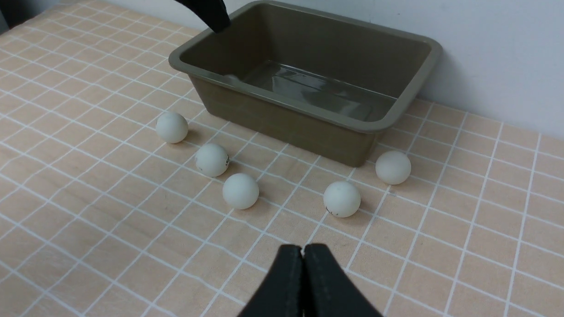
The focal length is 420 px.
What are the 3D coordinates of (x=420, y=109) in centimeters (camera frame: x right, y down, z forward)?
(19.9, -7.0, 59.9)

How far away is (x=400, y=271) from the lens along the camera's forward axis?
1.320ft

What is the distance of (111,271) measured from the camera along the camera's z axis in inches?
16.23

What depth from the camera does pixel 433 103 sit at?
23.96 inches

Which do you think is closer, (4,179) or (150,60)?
(4,179)

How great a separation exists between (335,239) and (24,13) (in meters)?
1.025

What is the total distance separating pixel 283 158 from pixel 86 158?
0.249 m

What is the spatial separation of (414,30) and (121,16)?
585 millimetres

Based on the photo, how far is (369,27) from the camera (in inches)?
23.12

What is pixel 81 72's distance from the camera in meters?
0.691

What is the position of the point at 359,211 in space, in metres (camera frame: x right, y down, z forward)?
(0.087, 0.059, 0.461)

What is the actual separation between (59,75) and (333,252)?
543mm

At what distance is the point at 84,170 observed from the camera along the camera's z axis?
0.519m

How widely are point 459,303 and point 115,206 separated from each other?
1.222 feet

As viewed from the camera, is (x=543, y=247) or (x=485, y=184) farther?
(x=485, y=184)

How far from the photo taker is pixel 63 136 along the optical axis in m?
0.570

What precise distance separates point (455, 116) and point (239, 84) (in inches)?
12.18

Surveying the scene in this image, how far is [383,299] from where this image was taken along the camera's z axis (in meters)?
0.381

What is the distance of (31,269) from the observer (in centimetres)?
41.7

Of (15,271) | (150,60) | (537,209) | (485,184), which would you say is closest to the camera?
(15,271)

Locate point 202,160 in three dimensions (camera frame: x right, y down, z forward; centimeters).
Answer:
(-9.1, 0.2, 48.2)

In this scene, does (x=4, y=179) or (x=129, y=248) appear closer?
(x=129, y=248)

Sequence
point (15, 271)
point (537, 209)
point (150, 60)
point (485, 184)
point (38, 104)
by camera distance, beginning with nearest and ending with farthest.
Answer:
point (15, 271)
point (537, 209)
point (485, 184)
point (38, 104)
point (150, 60)
